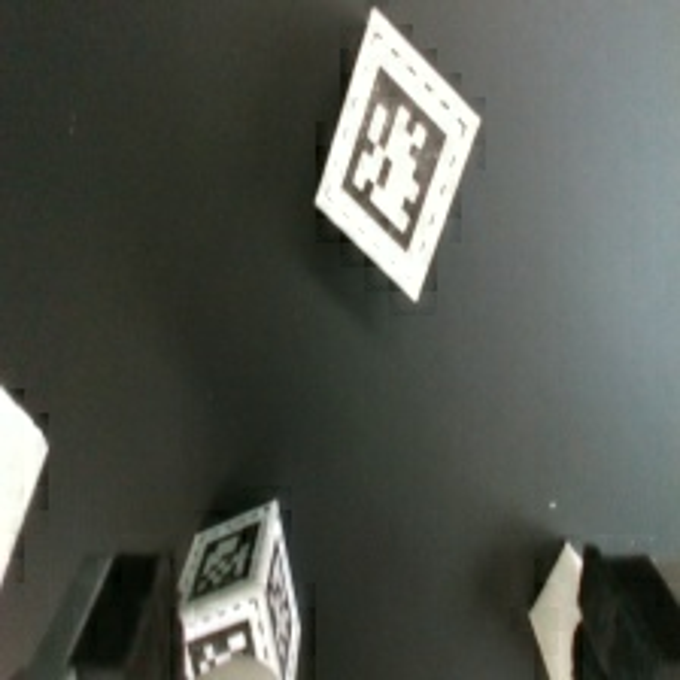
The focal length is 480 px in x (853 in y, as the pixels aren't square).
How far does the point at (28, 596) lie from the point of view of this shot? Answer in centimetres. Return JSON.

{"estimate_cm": 17.8}

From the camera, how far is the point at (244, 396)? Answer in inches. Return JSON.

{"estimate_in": 6.5}

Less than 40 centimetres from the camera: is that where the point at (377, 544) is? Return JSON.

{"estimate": true}

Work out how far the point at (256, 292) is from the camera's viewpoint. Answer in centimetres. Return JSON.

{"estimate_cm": 15.9}

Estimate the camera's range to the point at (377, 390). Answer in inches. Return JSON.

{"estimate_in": 6.4}

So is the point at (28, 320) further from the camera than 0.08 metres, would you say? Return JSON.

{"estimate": true}

